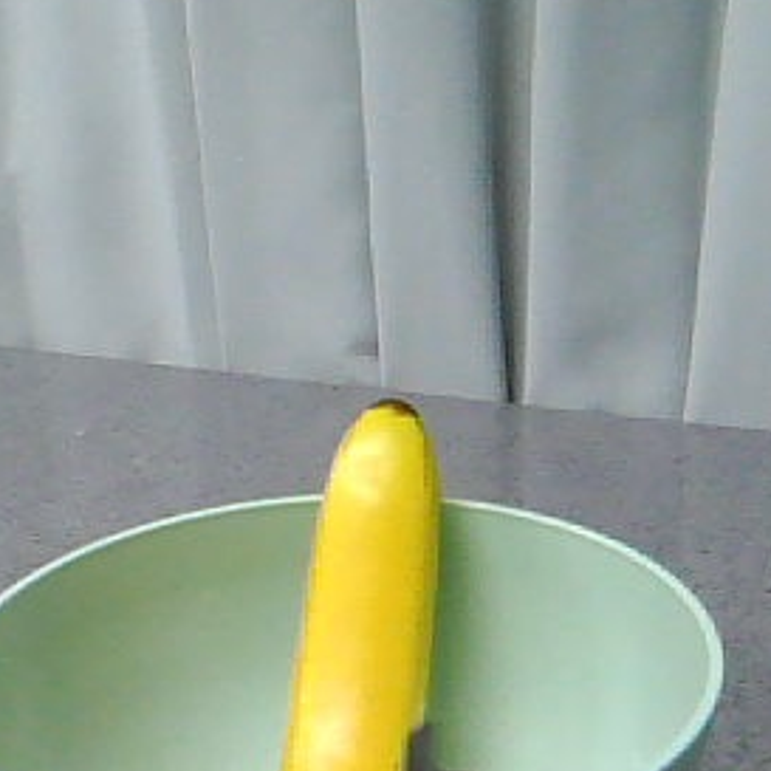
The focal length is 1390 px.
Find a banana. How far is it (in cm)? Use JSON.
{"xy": [368, 608], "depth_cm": 40.0}
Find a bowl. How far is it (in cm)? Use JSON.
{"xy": [117, 687], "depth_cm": 42.6}
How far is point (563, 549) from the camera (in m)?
0.424
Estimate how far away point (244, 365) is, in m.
0.919
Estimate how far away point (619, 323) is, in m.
0.811
